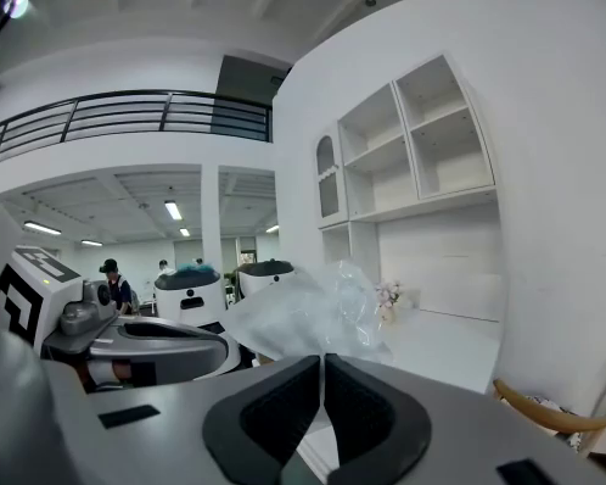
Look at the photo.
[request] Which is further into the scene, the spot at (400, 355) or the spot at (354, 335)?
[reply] The spot at (400, 355).
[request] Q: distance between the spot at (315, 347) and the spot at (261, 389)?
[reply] 1.9 inches.
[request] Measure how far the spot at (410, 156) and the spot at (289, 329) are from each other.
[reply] 32.2 inches.
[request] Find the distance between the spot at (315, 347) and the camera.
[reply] 4.1 inches.
